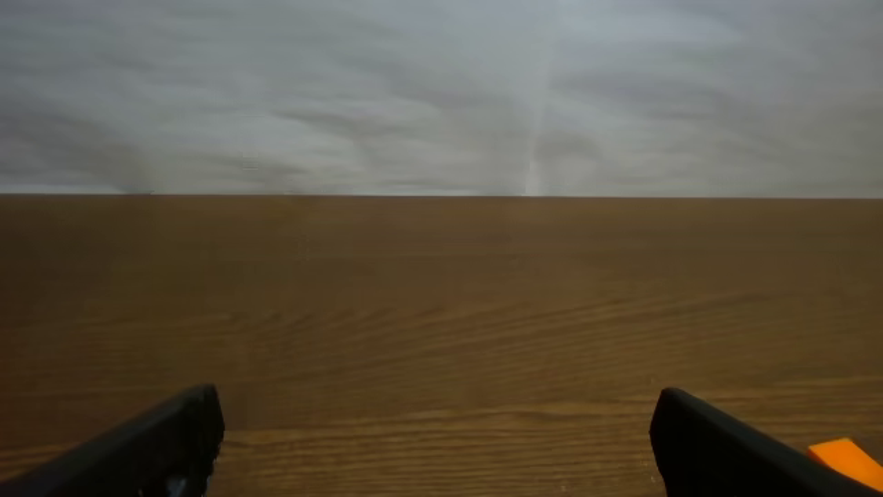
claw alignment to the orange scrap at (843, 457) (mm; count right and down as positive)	(268, 185)
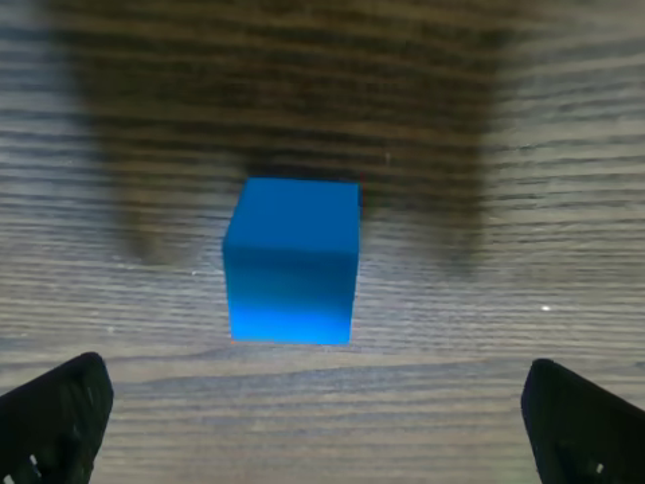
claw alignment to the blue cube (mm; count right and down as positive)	(-5, -32)
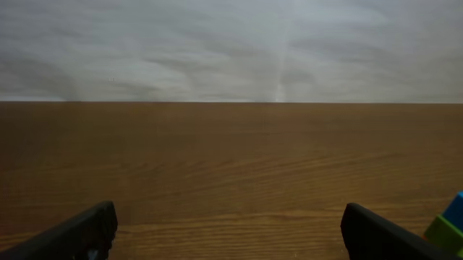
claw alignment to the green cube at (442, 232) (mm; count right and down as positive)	(202, 114)
